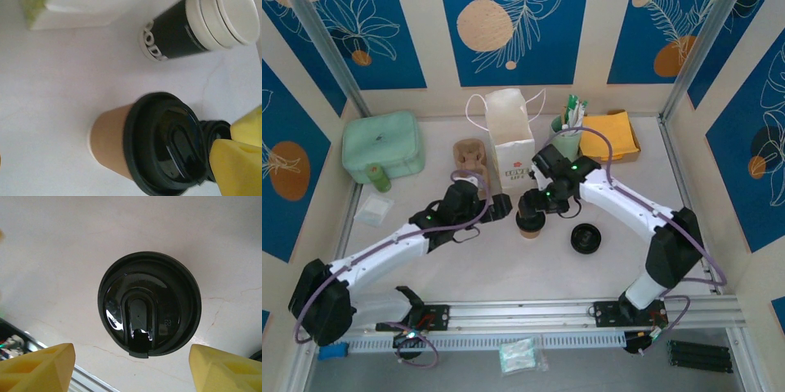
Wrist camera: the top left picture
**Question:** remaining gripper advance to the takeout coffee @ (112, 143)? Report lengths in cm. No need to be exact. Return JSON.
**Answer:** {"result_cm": 8}

